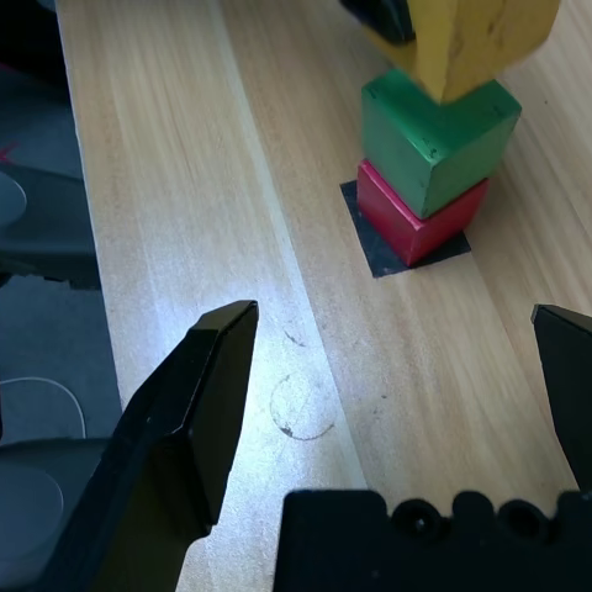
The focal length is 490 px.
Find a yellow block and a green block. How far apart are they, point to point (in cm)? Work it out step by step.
Yellow block: at (469, 40), depth ~ 11.3 cm
Green block: at (431, 148), depth ~ 15.5 cm
Offset in the image plane ~ 1.4 cm
Depth offset = 15.5 - 11.3 = 4.2 cm
Distance = sqrt(offset in the image plane**2 + depth offset**2) = sqrt(1.4**2 + 4.2**2) = 4.4 cm
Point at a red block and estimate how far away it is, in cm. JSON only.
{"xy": [408, 234], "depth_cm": 19.9}
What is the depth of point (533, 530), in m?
0.06
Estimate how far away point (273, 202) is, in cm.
23.7
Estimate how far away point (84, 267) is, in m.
0.39
